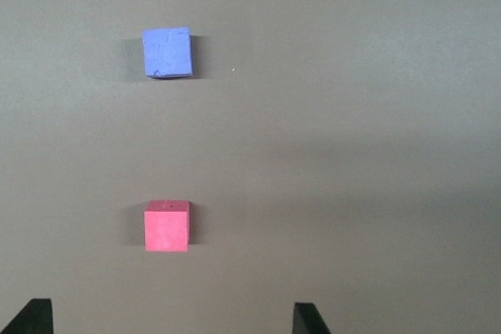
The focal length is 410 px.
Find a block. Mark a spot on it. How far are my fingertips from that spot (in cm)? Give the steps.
Where the fingertips would meet: at (173, 325), depth ≈ 16.4 cm
Block: at (166, 216), depth ≈ 57.2 cm
Forward = object depth - fingertip depth = 57.2 - 16.4 = 40.8 cm
Right of the fingertips ≈ -3.5 cm
Down from the fingertips ≈ 0.1 cm
Straight-line distance = √(forward² + right² + down²) = √(40.8² + (-3.5)² + 0.1²) = 40.9 cm
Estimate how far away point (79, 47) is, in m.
0.59
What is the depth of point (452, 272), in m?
0.64
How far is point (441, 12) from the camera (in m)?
0.57
